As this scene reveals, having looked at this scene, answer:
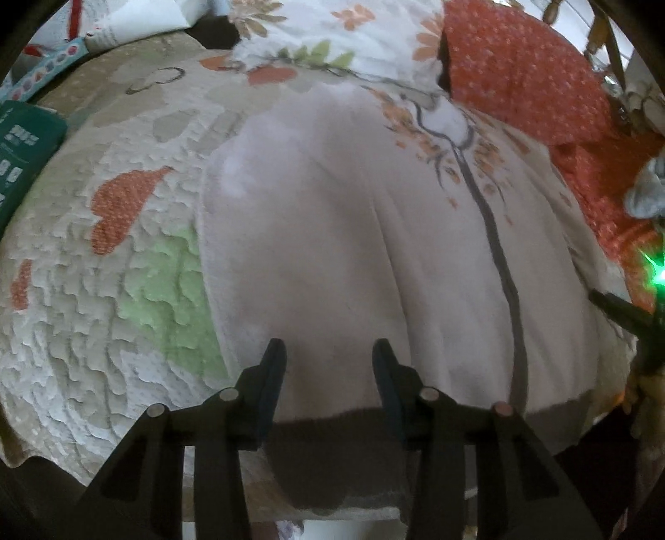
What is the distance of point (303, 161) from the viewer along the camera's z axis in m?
0.21

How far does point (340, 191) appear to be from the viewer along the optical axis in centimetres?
20.5

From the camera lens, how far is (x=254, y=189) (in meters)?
0.18

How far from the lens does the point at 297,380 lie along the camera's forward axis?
0.13 metres

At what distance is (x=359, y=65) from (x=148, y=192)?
0.42m

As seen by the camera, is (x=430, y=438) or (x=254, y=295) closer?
(x=430, y=438)

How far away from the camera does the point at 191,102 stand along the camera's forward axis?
0.24 metres

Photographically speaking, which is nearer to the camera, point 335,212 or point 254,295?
point 254,295

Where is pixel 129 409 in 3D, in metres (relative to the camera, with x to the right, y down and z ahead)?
(-0.116, 0.077, 0.100)

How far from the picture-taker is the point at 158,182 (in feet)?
0.56

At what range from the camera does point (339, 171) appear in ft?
0.71

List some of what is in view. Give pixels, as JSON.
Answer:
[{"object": "green package", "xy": [20, 162]}, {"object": "floral pillow", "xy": [341, 37]}, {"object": "quilted bed cover", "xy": [104, 299]}]

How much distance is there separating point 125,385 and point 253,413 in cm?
10.4

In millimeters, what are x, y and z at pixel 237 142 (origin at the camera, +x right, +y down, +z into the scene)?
(-83, -124, 200)

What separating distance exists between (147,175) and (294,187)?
0.14m

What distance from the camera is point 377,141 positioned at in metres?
0.26

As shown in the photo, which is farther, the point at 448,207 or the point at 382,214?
the point at 448,207

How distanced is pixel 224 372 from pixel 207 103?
31.1 cm
